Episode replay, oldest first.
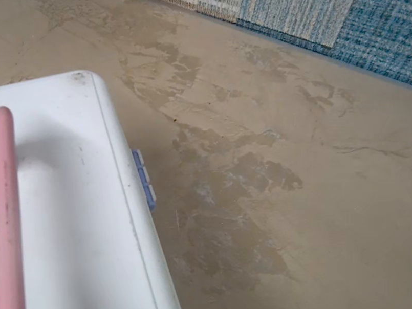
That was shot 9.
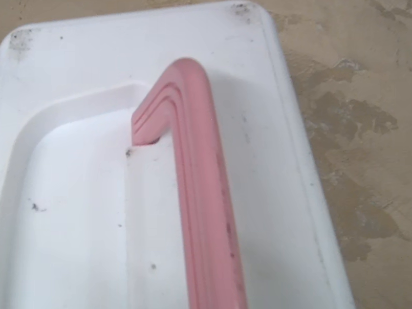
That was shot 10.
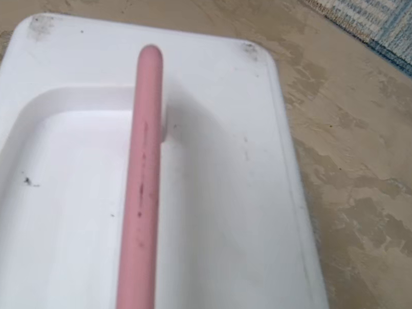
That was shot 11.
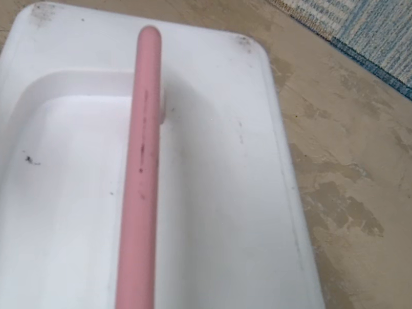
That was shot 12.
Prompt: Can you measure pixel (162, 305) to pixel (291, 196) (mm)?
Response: 69 mm.

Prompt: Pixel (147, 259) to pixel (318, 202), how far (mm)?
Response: 273 mm.

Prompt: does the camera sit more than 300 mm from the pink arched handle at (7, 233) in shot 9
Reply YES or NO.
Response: NO.

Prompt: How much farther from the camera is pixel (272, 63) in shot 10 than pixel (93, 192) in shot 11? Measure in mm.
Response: 31 mm.

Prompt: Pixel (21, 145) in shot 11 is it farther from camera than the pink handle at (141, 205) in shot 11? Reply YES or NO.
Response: YES.

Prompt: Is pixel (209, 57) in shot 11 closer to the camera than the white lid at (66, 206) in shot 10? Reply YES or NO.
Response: NO.

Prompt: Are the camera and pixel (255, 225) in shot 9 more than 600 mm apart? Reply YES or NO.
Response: NO.

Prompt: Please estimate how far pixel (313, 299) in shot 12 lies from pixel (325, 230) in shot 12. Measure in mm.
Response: 196 mm.

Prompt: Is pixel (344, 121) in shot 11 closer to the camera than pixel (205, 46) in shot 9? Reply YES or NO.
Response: YES.

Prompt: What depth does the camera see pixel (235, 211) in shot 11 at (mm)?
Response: 134 mm.

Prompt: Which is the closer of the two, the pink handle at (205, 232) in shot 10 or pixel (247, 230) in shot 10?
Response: The pink handle at (205, 232) in shot 10.

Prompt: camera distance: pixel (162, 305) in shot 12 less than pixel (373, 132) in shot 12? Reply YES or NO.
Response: YES.

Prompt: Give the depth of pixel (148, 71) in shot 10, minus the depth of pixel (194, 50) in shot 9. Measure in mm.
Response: -309 mm.

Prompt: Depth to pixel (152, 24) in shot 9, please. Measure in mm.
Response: 496 mm.

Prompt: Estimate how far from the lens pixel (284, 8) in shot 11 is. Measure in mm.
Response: 490 mm.

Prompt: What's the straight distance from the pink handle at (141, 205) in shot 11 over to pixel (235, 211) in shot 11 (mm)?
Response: 57 mm.

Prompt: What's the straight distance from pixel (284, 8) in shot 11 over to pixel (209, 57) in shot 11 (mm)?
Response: 346 mm.

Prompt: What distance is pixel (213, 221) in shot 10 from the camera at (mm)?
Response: 88 mm.

